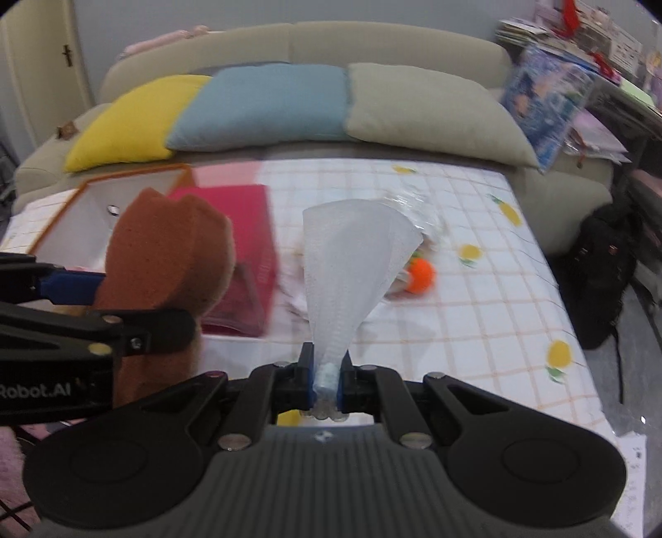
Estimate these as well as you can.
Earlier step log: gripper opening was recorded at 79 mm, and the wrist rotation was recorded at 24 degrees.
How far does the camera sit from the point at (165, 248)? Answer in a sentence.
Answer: Measured from the camera, the point at (165, 248) is 0.124 m away.
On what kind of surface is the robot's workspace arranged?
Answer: A table with a patterned, checked cloth
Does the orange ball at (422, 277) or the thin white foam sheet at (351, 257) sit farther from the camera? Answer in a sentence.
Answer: Seen from the camera, of the orange ball at (422, 277) and the thin white foam sheet at (351, 257) the further one is the orange ball.
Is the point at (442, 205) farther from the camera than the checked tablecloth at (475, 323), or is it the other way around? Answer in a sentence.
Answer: Of the point at (442, 205) and the checked tablecloth at (475, 323), the camera is farther from the point at (442, 205).
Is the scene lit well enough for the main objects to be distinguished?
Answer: Yes, the scene is lit well enough for the main objects to be seen clearly.
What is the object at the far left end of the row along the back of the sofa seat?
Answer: It is a yellow cushion.
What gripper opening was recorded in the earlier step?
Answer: The recorded gripper opening was 79 mm.
